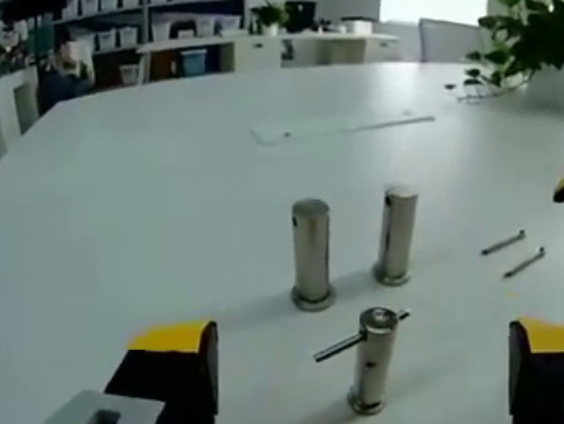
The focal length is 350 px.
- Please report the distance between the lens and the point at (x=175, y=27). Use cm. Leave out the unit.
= 414.4
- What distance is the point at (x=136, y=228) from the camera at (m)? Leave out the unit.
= 0.283
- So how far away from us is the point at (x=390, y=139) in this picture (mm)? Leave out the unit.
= 441
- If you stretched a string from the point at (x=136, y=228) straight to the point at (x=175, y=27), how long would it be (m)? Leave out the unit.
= 4.788
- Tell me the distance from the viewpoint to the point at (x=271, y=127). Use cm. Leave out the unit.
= 49.6
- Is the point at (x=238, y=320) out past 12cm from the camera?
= yes
